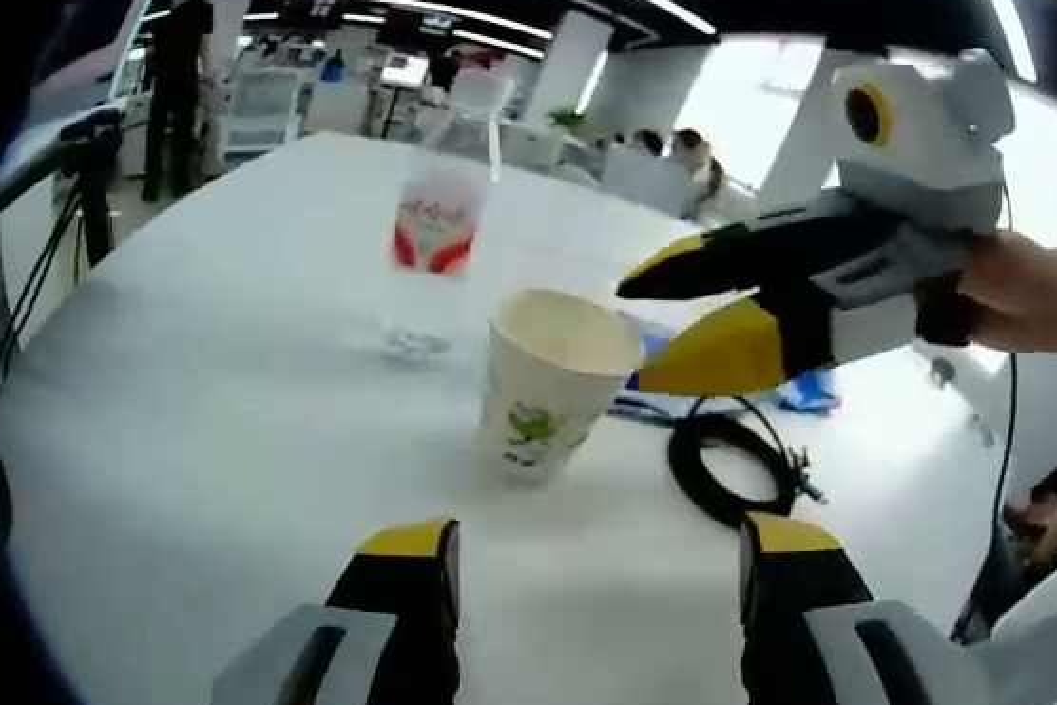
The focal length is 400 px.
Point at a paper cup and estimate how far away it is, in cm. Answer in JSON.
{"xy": [537, 424], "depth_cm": 17.3}
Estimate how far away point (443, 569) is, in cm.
7.7
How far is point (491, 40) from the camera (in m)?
4.289
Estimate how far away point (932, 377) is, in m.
1.074
